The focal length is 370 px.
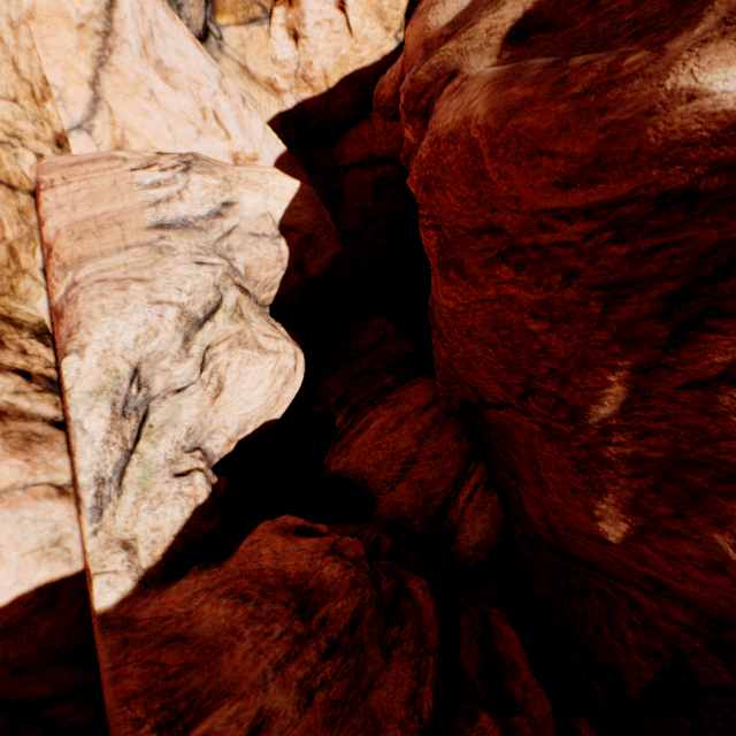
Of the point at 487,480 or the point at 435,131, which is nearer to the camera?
the point at 435,131

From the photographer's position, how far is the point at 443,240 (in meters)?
7.77

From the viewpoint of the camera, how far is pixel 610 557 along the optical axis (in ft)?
21.4

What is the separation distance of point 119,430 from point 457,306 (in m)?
6.46

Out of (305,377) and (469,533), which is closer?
(469,533)

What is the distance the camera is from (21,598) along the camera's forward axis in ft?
17.5

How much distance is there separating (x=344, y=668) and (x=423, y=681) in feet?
4.45

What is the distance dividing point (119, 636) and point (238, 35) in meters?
24.8

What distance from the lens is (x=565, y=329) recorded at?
5.47 meters

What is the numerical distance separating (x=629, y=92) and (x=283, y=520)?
341 inches

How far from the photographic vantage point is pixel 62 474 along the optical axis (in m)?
6.59

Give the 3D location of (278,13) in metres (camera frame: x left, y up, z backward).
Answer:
(4.61, 18.35, -19.03)

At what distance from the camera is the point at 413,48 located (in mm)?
10734

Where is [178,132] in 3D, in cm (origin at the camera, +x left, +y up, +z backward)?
(563, 700, -1096)

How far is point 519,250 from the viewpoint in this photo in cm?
582

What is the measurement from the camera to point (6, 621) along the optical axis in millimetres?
5152

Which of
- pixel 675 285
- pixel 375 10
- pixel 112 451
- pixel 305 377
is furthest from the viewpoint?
pixel 375 10

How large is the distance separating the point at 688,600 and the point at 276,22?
27.4 m

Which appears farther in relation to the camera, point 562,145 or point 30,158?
point 30,158

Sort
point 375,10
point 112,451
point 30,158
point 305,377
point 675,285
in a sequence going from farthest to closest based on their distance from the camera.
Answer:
point 375,10 > point 305,377 > point 30,158 > point 112,451 > point 675,285

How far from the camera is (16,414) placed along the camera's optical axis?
6.61 metres

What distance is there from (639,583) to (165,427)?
30.3 feet

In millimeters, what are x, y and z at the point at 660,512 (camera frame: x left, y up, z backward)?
(-4250, -2096, -5344)
